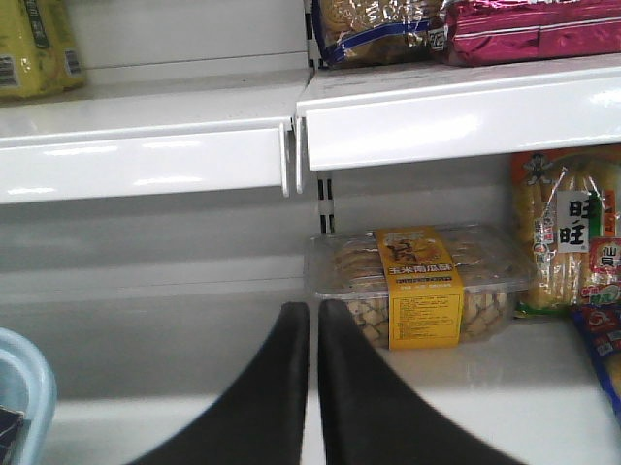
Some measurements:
Relative to the fingertips, the closer of the light blue basket near 26,377 and the yellow label near 425,288 is the light blue basket.
